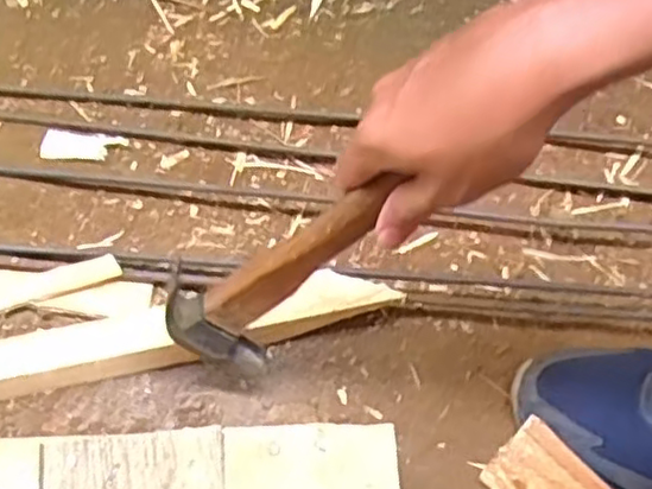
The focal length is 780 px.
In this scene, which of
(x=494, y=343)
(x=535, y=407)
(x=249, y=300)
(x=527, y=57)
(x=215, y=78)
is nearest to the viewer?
(x=527, y=57)

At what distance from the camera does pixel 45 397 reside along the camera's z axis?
0.506m

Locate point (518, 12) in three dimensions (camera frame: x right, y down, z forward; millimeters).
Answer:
(79, -96, 328)

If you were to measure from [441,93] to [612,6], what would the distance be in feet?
0.243

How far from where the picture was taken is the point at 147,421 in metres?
0.505

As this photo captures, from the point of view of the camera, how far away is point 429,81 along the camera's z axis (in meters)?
0.352

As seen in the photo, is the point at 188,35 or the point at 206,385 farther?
the point at 188,35

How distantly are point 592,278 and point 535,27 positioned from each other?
338mm

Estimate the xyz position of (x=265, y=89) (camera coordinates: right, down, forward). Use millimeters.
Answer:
(-54, -138, 693)

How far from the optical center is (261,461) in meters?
0.399

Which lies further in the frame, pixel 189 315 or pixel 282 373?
pixel 282 373

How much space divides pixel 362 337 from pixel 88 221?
0.238 m

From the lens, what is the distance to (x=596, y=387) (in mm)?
511

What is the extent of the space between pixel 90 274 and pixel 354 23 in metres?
0.341

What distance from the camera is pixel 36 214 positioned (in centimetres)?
61.3

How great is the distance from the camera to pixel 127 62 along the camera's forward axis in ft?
2.324

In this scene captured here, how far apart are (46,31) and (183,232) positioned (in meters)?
0.262

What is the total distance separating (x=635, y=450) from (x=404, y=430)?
0.460 ft

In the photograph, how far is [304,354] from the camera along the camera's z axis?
1.826 ft

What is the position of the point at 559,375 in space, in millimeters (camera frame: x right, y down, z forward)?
(152, 86, 518)

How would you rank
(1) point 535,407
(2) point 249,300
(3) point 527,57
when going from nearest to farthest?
1. (3) point 527,57
2. (2) point 249,300
3. (1) point 535,407

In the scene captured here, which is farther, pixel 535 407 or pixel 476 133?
pixel 535 407

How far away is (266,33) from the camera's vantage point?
2.388 feet
